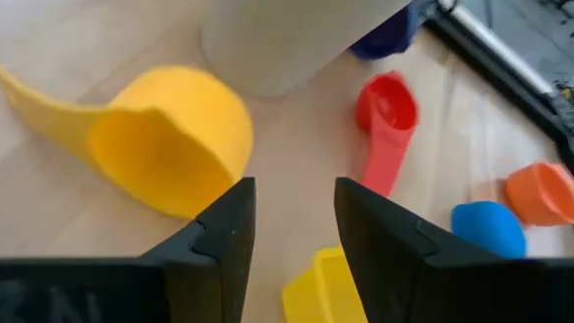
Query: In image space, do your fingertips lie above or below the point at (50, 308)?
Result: above
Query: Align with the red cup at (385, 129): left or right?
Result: right
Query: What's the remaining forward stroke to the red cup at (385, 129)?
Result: 171 mm
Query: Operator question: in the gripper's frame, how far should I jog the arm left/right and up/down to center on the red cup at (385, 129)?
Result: 91 mm to the right; 31 mm down
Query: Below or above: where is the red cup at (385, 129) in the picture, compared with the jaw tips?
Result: above
